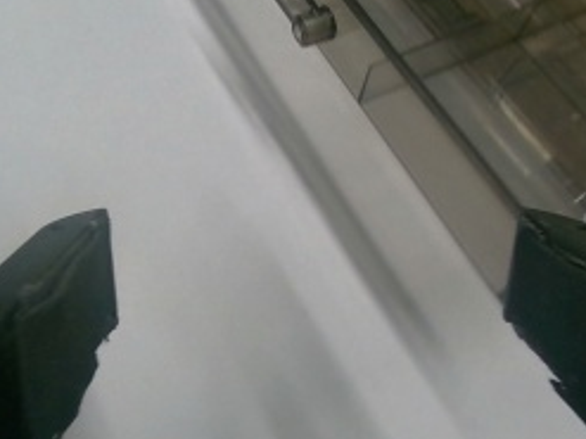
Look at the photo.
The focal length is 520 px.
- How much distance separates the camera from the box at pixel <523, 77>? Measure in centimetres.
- approx. 20.4 centimetres
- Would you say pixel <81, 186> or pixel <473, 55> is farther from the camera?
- pixel <473, 55>
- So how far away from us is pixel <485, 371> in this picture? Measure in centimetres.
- approx. 16.8 centimetres
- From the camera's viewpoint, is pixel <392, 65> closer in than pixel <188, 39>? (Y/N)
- Y
